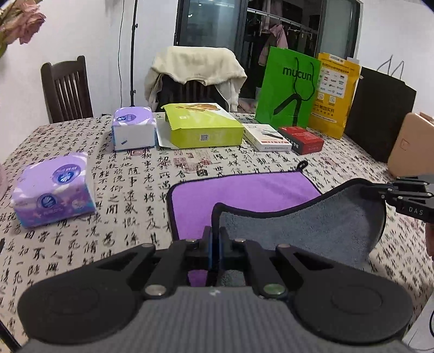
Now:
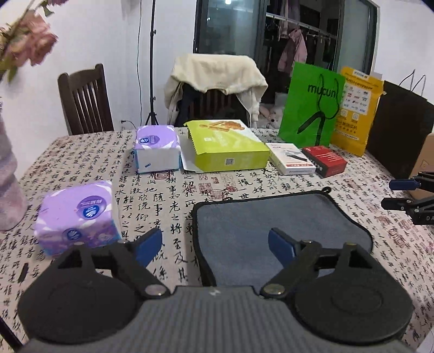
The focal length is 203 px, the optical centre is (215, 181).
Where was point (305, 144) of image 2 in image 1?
[281, 125]
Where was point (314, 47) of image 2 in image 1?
[296, 42]
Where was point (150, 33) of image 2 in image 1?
[132, 27]
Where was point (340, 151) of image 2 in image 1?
[317, 133]
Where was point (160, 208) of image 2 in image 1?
[134, 180]
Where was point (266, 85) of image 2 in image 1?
[245, 77]
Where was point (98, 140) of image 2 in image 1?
[78, 125]
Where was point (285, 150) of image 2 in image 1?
[260, 129]
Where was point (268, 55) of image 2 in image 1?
[250, 50]
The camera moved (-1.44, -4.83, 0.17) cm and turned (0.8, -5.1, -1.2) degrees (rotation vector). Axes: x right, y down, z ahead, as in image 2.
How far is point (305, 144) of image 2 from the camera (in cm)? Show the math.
Match in image 1: (281, 125)
Lens distortion: too large to triangulate
Estimated depth: about 61.0 cm
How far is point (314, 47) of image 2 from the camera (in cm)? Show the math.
Match in image 1: (296, 42)
Lens distortion: too large to triangulate
Estimated depth: about 234.8 cm
